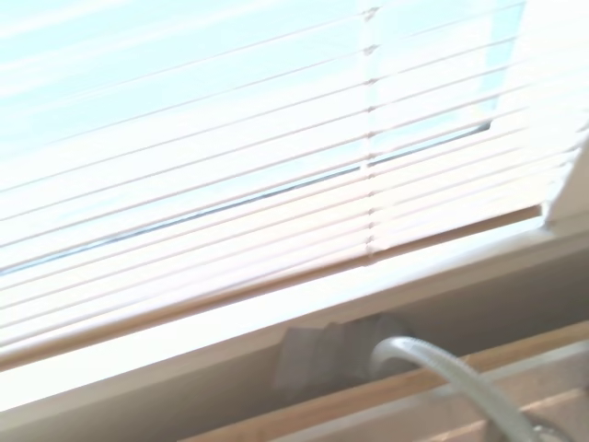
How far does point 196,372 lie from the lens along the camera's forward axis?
478mm

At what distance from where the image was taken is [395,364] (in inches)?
15.04

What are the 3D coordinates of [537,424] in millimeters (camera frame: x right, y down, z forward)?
(133, 113, 315)

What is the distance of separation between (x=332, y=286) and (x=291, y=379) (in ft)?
0.364

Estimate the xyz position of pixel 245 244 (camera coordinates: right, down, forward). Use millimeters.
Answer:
(-42, 15, 403)

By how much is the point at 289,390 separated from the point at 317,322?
0.300ft

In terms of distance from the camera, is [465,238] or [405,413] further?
[465,238]

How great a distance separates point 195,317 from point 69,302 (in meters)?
0.103

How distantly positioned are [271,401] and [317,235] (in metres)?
0.211

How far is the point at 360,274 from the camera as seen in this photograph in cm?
46.0

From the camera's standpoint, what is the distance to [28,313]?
15.54 inches

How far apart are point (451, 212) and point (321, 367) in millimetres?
187

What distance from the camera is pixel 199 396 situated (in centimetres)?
50.6

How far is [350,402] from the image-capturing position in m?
0.351

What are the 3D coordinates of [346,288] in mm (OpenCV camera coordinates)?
(37, 54, 459)

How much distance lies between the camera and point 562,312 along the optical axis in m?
0.551

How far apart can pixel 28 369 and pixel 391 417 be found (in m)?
0.298

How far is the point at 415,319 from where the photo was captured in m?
0.499

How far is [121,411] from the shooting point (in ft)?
1.614

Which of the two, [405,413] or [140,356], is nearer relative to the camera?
[405,413]

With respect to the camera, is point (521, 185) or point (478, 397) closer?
point (478, 397)
